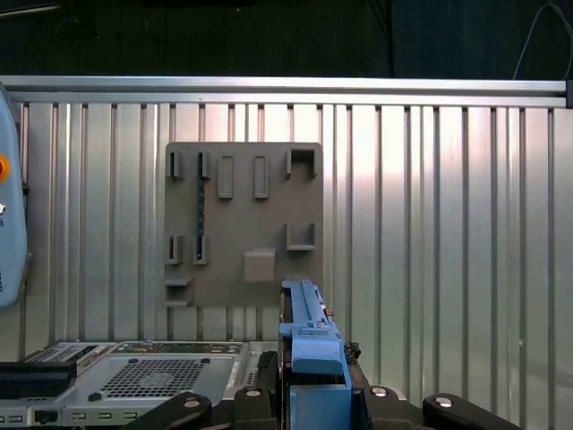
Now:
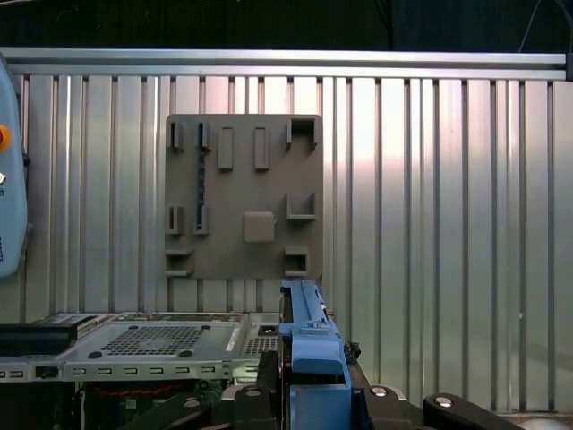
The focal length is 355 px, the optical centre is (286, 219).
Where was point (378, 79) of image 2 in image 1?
[378, 106]
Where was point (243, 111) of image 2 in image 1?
[242, 139]
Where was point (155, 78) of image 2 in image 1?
[154, 105]
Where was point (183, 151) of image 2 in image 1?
[182, 180]
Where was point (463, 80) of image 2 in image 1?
[463, 107]
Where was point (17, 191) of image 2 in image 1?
[17, 221]
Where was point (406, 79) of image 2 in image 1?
[406, 106]
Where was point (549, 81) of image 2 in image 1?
[549, 108]
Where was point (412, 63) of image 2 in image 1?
[412, 90]
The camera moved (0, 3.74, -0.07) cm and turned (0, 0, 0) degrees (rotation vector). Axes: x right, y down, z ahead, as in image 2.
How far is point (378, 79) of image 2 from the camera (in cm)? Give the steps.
In image 1: (378, 106)
Lens distortion: small
Corrected for the turn = (378, 106) rotated by (0, 0, 0) degrees = (378, 106)
Shift in y = 106 - 79 = 27 px
Pixels from centre = 106 - 219 = -113 px
Depth = (focal length * move down - pixels from centre * move ahead) / shift = (355 * 3.74 - (-113) * (-0.07)) / 27 = (1327.7 - 7.91) / 27 = 1319.79 / 27 = 48.9 cm
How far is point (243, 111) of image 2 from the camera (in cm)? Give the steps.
In image 1: (242, 139)
Lens distortion: small
Corrected for the turn = (242, 139) rotated by (0, 0, 0) degrees = (242, 139)
Shift in y = 139 - 111 = 28 px
Pixels from centre = 139 - 219 = -80 px
Depth = (focal length * move down - pixels from centre * move ahead) / shift = (355 * 3.74 - (-80) * (-0.07)) / 28 = (1327.7 - 5.6) / 28 = 1322.1 / 28 = 47.2 cm
